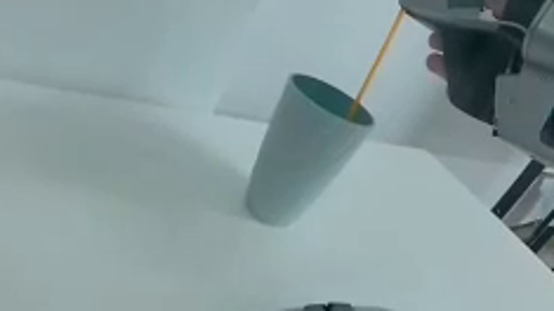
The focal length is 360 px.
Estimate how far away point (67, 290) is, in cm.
17.1
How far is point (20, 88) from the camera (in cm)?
28.2
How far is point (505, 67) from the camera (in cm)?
23.3
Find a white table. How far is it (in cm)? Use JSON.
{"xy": [31, 222], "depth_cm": 19.1}
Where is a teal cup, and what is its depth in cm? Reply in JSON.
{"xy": [310, 147], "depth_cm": 27.3}
